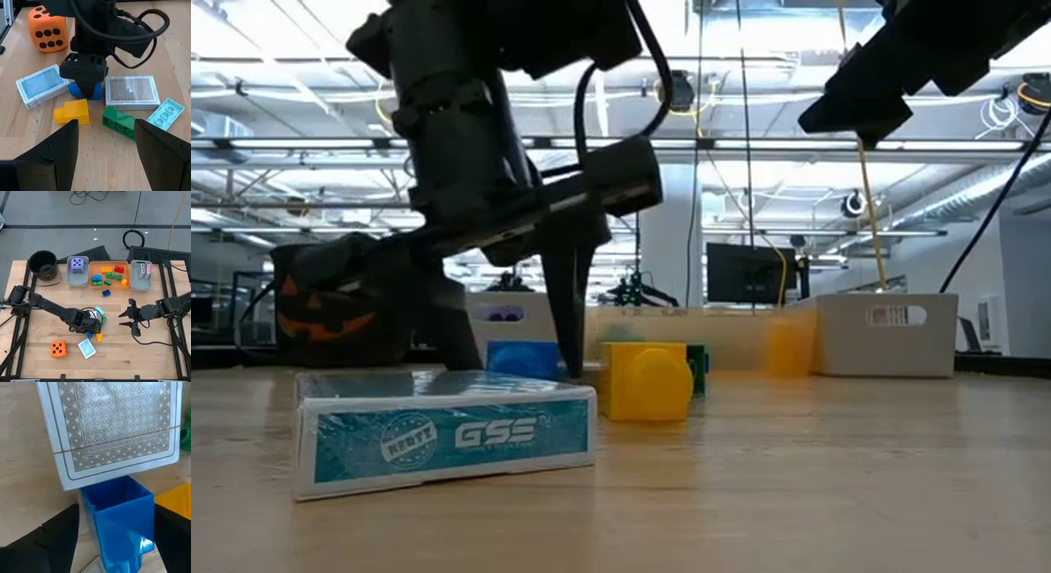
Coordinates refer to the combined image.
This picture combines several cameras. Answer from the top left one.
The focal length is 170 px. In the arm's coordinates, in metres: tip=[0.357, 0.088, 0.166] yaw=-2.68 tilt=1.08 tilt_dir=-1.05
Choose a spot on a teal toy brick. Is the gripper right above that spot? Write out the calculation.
Teal toy brick: at (166, 114)
Where the gripper would land: (110, 188)
Gap right in the picture ~ 0.100 m
Gap up in the picture ~ 0.104 m
Picture right, in the arm's axes = (cos(yaw), sin(yaw)) = (cos(-2.68), sin(-2.68)) = (-0.895, -0.445)
Picture up, in the arm's axes = (-sin(yaw), cos(yaw)) = (0.445, -0.895)
Move = gap right * picture right + gap up * picture up = 0.100 * (-0.895, -0.445) + 0.104 * (0.445, -0.895) = (-0.043, -0.138) m
Target = tip + move = (0.357, 0.088) + (-0.043, -0.138) = (0.314, -0.050) m
Length of the move = sqrt((-0.043)**2 + (-0.138)**2) = 0.145 m
Lined up (within 0.02 m)? 0.145 >= 0.02, so no
